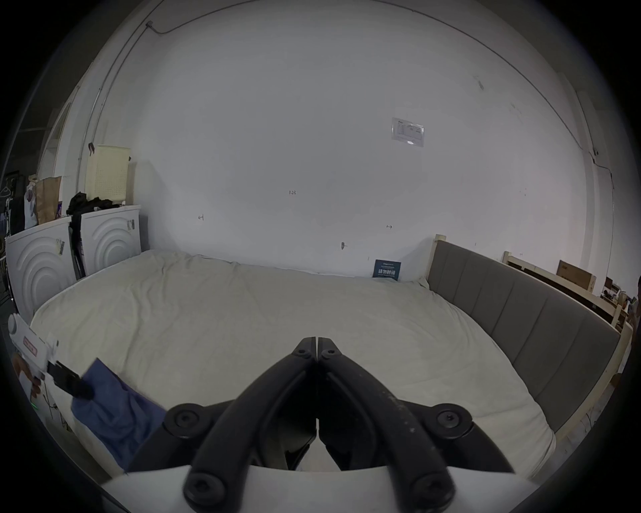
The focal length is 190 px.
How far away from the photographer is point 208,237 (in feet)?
3.81

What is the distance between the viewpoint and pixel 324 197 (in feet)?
3.56

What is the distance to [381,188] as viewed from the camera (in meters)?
1.06

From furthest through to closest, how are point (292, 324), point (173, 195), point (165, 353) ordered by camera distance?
point (173, 195) > point (292, 324) > point (165, 353)

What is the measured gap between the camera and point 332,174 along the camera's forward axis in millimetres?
1049

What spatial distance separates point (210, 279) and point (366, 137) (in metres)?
1.17

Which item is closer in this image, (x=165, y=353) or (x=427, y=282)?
(x=165, y=353)

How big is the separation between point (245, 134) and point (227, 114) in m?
0.24

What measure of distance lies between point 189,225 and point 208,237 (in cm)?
19.2

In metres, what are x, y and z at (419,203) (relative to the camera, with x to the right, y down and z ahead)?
(0.630, -0.339, 1.073)

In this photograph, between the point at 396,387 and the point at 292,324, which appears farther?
the point at 292,324

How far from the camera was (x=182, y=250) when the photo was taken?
3.901ft

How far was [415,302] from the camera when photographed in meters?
0.83

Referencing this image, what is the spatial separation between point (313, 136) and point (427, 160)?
736mm

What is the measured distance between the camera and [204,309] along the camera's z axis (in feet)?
1.91

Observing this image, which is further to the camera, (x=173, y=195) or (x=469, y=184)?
(x=173, y=195)

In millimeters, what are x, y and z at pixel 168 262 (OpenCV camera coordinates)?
(-916, 29, 906)

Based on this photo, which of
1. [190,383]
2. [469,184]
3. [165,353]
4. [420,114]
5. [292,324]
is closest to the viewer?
[190,383]

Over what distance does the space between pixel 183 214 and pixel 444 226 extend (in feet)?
6.03

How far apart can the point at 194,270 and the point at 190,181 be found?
2.208 feet

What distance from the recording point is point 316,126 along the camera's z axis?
0.97 metres

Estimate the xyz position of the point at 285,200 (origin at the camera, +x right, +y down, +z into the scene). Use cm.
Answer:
(-21.1, -34.2, 109.3)

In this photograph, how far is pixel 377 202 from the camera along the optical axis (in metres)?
1.08
